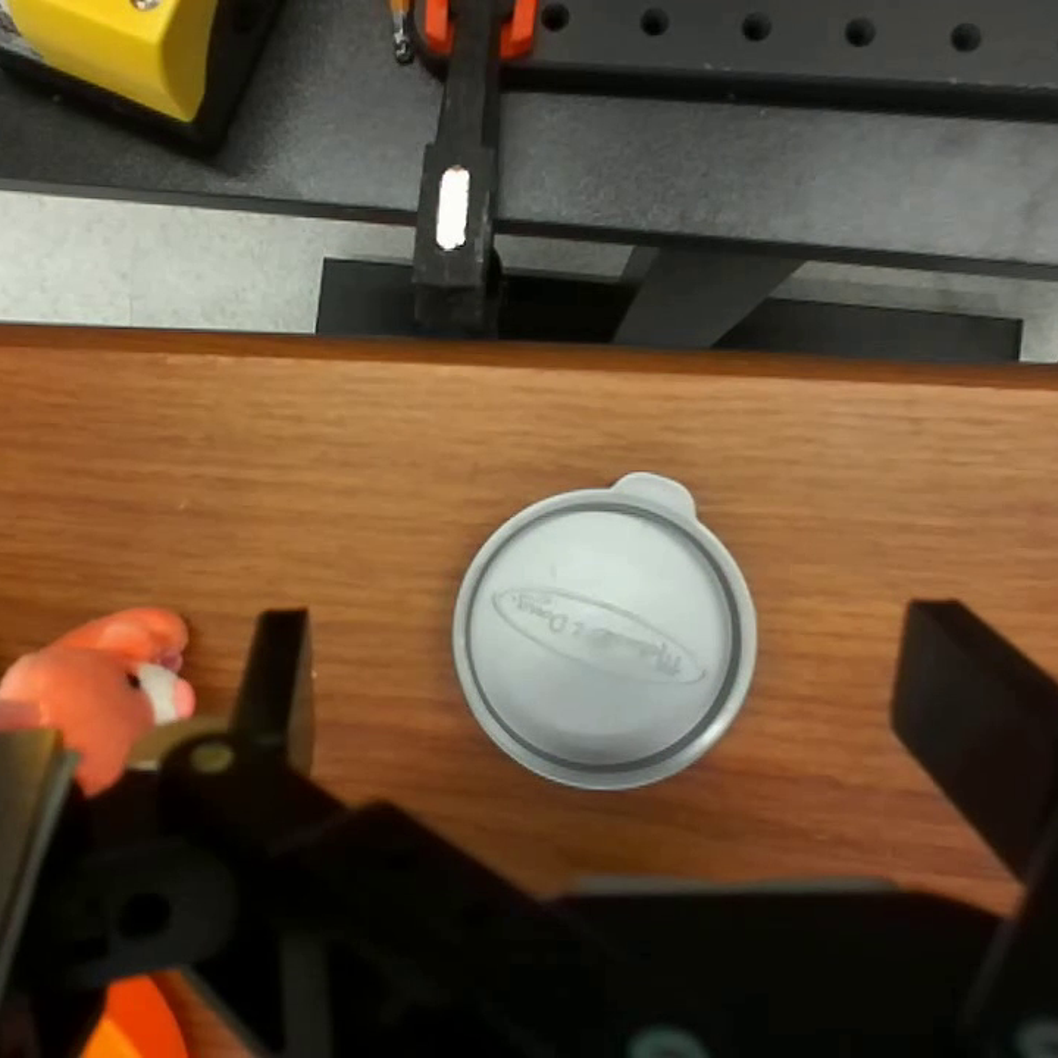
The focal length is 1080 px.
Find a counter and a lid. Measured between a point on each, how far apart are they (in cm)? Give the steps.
Counter: at (300, 441), depth: about 26.1 cm
Lid: at (598, 735), depth: about 25.0 cm
Gap across the image: about 9.9 cm
Depth gap = 26.1 - 25.0 = 1.1 cm
Distance = sqrt(gap across the image^2 + depth gap^2) = sqrt(9.9^2 + 1.1^2) = 10.0 cm
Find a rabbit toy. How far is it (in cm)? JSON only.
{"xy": [91, 697], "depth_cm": 20.4}
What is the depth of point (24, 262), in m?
1.064
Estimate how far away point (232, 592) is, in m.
0.262
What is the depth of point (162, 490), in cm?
26.4
